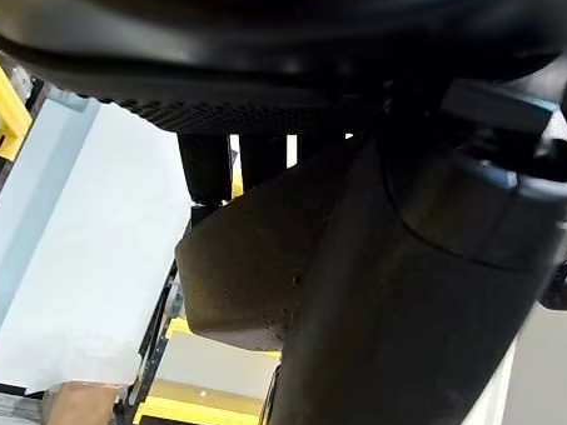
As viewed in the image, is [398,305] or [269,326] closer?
[398,305]

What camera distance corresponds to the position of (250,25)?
5.0 cm

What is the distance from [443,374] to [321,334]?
2.3 cm

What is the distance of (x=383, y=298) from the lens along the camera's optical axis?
65 mm

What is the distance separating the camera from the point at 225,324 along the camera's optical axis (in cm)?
10.3

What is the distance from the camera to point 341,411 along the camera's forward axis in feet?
0.249

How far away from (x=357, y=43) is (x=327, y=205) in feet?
0.127

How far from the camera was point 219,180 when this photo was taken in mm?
134

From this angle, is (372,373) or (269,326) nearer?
(372,373)

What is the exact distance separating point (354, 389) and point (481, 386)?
23 millimetres

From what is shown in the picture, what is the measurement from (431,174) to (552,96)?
0.022 meters

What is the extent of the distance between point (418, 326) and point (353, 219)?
0.022 meters

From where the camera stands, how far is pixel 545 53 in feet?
0.174

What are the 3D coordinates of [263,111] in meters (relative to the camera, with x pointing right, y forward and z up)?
(-0.004, 0.077, 0.020)

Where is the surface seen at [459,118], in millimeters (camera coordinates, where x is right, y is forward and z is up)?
(26, 55, 14)

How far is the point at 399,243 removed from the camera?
0.200 ft

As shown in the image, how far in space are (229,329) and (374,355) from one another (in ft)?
0.151

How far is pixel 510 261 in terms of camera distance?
0.057 metres

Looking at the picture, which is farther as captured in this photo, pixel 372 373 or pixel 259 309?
pixel 259 309

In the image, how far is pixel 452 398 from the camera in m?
0.071

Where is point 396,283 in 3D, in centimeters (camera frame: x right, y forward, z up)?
(1.9, 6.3, -1.2)
